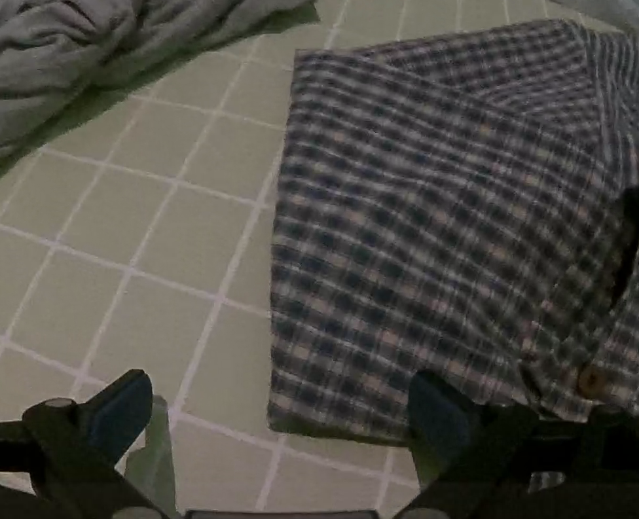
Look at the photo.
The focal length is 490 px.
Looking through the camera, the spot at pixel (x=159, y=96) is about 234mm away.
Looking through the camera, the spot at pixel (x=245, y=72) is about 248mm away.
Looking through the camera, the spot at pixel (x=0, y=54) is about 192mm away.
Looking through the camera, the spot at pixel (x=116, y=398) is about 110mm away.
Looking through the camera, the spot at pixel (x=175, y=88) is about 238mm away.
Looking through the camera, the spot at pixel (x=131, y=338) is about 171mm away.
